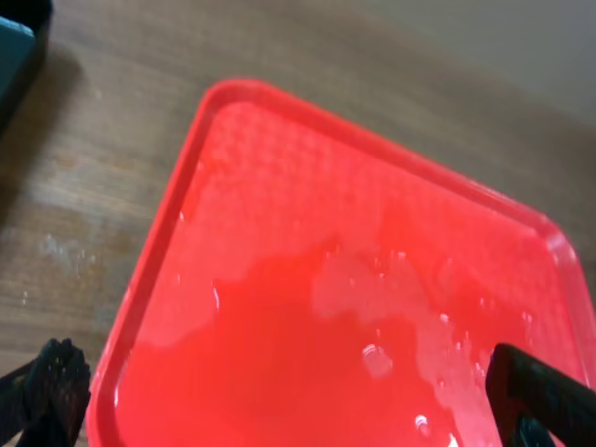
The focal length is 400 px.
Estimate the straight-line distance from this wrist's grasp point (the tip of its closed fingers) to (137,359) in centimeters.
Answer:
15.2

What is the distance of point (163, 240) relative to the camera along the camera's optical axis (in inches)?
9.77

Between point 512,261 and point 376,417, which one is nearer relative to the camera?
point 376,417

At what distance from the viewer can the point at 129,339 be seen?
0.708ft

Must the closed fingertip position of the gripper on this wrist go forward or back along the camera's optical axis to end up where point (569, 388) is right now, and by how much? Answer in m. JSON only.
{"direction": "back", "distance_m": 0.022}

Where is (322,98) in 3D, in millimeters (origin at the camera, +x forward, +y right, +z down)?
(385, 23, -119)

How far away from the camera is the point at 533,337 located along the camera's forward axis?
0.36m

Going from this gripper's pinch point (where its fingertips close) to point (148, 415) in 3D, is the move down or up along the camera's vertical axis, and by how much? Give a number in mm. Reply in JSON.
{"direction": "down", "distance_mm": 66}

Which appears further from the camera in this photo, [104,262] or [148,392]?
[104,262]

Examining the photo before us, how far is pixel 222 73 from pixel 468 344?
0.992ft

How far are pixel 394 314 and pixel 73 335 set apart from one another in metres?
0.21

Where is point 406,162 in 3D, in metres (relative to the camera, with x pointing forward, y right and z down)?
(0.381, 0.102, -0.058)

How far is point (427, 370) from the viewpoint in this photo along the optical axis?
0.968ft

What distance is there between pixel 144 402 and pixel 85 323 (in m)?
0.05

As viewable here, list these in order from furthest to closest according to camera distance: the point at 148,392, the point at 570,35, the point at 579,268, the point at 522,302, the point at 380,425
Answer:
1. the point at 570,35
2. the point at 579,268
3. the point at 522,302
4. the point at 380,425
5. the point at 148,392

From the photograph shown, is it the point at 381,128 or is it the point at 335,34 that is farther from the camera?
the point at 335,34

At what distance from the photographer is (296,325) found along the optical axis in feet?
0.87

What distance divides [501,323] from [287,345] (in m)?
0.20

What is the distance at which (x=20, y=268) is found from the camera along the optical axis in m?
0.21

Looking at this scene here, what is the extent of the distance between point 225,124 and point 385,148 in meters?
0.15

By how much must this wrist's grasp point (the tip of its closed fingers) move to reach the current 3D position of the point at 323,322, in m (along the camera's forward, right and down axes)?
(0.181, 0.021, 0.033)

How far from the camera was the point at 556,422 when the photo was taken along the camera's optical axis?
0.07 metres

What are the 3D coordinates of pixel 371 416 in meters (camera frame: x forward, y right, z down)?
(0.261, 0.048, 0.125)

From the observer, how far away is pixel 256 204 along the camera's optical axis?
295 millimetres

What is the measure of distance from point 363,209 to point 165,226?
0.536 ft

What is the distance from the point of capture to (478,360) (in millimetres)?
320

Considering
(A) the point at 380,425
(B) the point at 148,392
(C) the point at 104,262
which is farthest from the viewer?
(A) the point at 380,425
